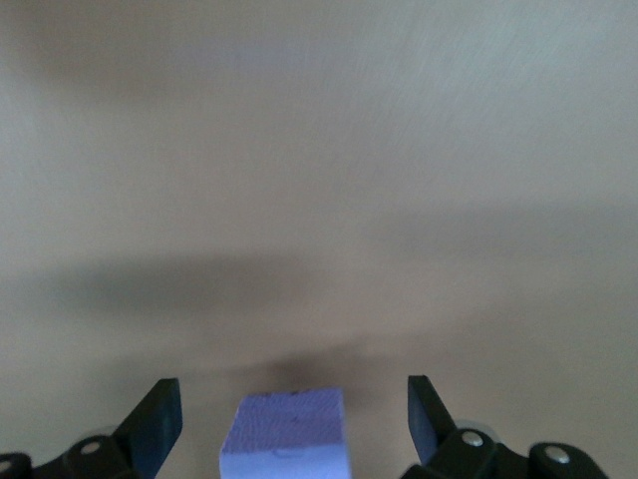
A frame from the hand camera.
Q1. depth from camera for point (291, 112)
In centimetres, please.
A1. about 19.5 centimetres

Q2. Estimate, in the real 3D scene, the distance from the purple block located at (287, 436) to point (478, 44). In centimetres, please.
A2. about 20.7 centimetres

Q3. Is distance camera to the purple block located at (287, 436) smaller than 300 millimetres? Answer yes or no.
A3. yes

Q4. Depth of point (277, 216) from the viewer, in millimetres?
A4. about 205 millimetres

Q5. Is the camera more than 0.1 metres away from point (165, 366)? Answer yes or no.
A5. yes

